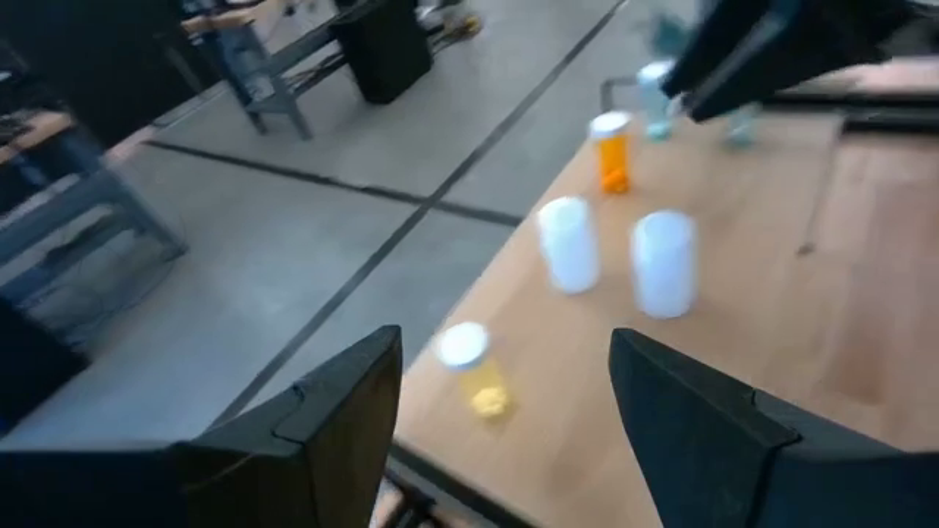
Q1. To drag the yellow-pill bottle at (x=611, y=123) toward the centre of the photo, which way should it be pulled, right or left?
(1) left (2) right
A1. 1

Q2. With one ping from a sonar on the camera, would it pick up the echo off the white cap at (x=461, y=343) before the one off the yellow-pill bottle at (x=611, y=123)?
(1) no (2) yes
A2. 2

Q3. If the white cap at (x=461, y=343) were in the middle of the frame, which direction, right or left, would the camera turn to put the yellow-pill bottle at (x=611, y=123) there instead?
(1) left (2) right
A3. 2

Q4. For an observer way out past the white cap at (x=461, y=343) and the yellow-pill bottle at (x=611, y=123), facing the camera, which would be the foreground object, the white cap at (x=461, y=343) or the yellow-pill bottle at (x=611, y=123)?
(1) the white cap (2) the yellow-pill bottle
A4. 2

